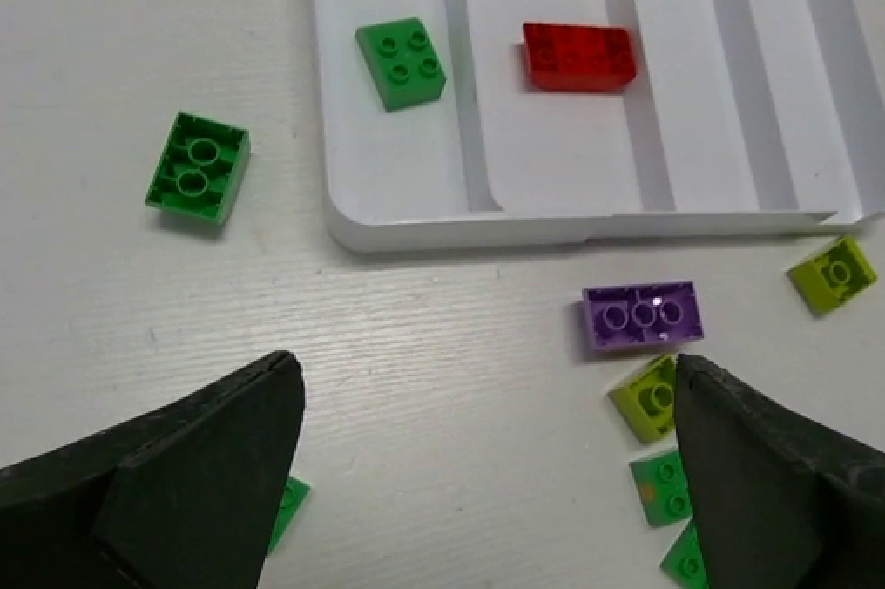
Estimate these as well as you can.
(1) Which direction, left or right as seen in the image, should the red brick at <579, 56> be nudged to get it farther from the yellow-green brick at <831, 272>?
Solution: left
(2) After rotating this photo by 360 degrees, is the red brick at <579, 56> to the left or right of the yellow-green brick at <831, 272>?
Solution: left
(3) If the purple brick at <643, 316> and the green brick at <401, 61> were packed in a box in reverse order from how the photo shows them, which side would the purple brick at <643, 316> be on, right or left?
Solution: left
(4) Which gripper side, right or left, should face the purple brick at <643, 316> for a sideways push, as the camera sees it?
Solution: right
